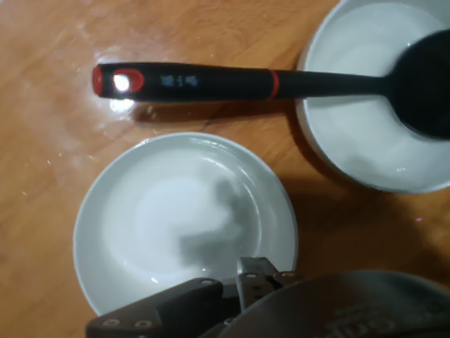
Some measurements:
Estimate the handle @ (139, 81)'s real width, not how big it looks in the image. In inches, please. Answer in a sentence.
The handle @ (139, 81) is roughly 0.9 in across.

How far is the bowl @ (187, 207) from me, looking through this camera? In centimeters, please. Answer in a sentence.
Relative to the camera, the bowl @ (187, 207) sits at a depth of 41.4 cm.

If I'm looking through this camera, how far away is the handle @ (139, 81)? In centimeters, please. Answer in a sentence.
The range from the camera to the handle @ (139, 81) is 26.1 cm.

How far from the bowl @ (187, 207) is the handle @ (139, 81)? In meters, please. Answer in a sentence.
Taking depth into account, the handle @ (139, 81) and the bowl @ (187, 207) are 0.181 m apart.

